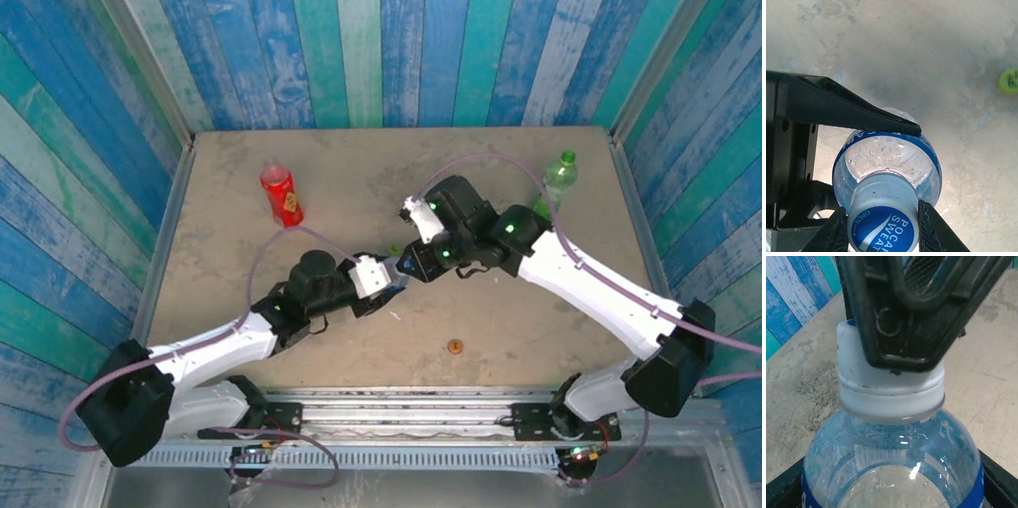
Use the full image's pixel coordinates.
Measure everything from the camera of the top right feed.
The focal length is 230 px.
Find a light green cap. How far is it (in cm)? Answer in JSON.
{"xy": [1013, 80], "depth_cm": 26.8}
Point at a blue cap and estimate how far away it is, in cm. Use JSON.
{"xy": [884, 224], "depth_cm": 7.5}
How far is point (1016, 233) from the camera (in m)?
0.257
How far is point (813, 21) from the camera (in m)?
0.403
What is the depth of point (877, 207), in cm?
8.6
